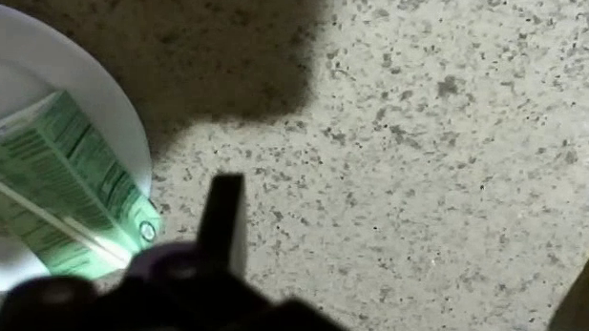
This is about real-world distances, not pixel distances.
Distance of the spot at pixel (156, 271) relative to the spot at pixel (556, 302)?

It's about 51.6 centimeters.

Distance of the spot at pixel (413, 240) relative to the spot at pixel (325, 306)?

It's about 9.2 centimeters.

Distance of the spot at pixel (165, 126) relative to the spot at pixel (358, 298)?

It's about 21.2 centimeters.

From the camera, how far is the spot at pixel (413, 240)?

That's 51.8 centimeters.

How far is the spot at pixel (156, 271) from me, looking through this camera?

Maybe 11.6 centimeters.

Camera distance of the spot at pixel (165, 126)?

That's 44.6 centimeters.

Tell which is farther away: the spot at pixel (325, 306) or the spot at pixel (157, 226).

The spot at pixel (325, 306), by depth.

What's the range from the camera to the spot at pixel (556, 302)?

Depth: 56.7 centimeters.

